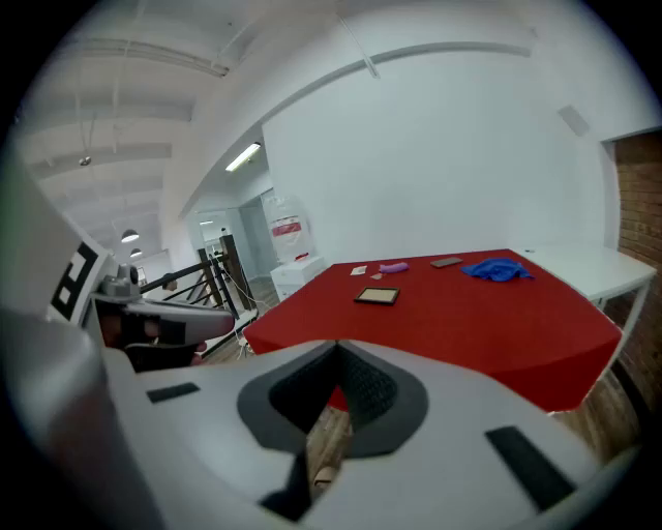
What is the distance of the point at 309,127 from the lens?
94.7 centimetres

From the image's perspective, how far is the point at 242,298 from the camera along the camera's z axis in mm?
2215

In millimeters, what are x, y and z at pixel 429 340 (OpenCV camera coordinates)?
(234, 186, 326)

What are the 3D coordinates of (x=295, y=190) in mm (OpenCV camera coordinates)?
(-309, -586, 1165)

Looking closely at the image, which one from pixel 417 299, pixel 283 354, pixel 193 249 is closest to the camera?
pixel 283 354

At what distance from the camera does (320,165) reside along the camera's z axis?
3.327 feet

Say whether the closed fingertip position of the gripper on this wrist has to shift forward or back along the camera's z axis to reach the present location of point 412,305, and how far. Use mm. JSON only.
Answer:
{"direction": "forward", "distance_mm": 370}

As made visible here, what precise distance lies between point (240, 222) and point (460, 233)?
18.186 feet

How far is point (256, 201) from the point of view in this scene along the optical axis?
412.9 centimetres

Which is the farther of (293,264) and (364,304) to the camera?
(293,264)

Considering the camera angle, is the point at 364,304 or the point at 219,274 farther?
the point at 219,274

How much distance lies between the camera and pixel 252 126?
3.632 feet

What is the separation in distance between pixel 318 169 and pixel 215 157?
1510mm

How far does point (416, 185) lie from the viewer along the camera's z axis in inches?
31.60

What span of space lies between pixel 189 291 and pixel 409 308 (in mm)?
3752

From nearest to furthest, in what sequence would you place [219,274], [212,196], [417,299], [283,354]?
[283,354] < [417,299] < [219,274] < [212,196]

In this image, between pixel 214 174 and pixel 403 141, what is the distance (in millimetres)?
2418

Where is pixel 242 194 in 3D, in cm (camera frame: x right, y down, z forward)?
(-267.7, -205.4, 397.8)

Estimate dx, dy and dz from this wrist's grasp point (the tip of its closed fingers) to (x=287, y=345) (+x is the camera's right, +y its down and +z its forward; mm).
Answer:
(-133, 190, 321)

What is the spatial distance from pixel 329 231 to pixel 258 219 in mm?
4060

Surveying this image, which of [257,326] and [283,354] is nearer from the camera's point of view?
[283,354]

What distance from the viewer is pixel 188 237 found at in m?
3.237

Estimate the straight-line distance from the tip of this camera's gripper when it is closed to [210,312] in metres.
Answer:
0.108

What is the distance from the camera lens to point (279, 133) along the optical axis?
1059 millimetres

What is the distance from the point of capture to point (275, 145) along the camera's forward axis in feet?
3.652

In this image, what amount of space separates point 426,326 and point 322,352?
1.308ft

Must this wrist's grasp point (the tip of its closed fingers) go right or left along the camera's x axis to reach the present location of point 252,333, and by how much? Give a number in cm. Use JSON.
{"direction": "left", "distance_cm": 29.3}
